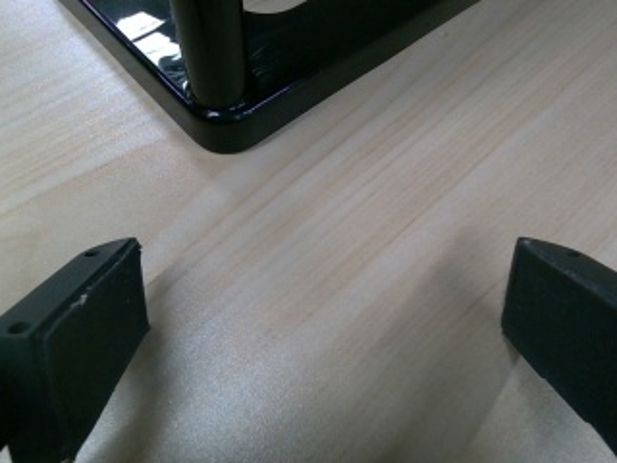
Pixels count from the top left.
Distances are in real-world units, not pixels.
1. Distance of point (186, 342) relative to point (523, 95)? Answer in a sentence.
A straight line from point (523, 95) to point (186, 342) would be 12.9 centimeters long.
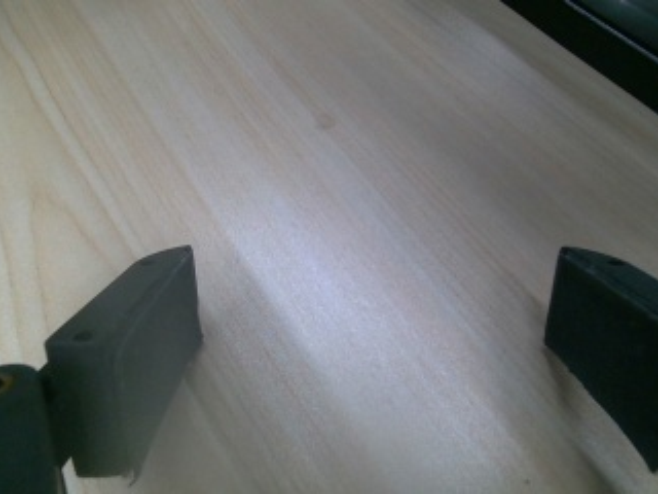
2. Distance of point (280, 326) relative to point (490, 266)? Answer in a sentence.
A straight line from point (490, 266) to point (280, 326) would be 5.3 centimeters long.
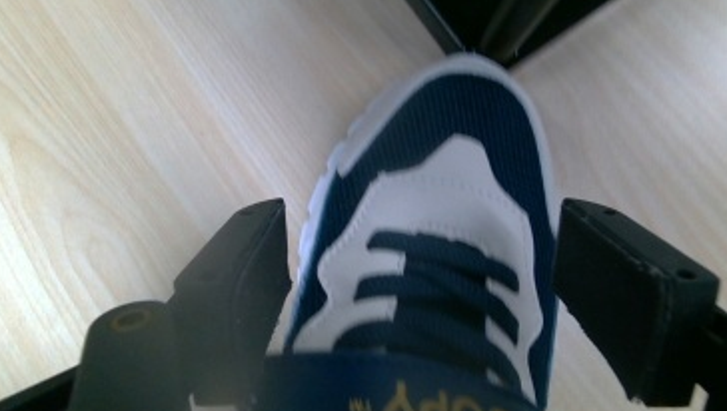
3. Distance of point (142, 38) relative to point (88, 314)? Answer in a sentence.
A straight line from point (88, 314) to point (142, 38) would be 11.1 centimeters long.
